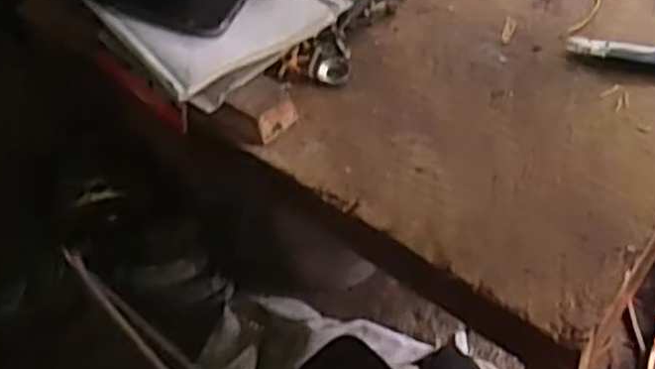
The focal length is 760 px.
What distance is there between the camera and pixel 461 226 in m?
0.580

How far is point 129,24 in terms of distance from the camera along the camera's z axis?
67.7 centimetres

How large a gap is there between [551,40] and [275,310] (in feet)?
1.446

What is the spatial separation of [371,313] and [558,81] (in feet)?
1.279

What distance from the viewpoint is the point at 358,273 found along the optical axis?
920mm

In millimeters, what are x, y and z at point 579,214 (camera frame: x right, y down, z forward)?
(195, 24, 570)

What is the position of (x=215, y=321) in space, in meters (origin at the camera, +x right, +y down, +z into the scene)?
(-0.119, 0.154, 0.926)

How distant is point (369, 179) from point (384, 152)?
2.9 centimetres

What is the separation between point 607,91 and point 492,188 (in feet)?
0.466

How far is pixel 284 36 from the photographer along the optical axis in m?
0.669

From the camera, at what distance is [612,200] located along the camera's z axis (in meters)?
0.571

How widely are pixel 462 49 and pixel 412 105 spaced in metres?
0.078

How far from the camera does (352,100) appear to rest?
66.8 centimetres

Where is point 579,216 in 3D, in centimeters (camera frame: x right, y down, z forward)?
(19.5, 2.6, 56.8)

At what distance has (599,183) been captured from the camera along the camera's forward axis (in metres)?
0.583

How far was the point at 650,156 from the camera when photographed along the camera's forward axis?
0.585 metres

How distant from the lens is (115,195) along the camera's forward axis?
2.967 feet
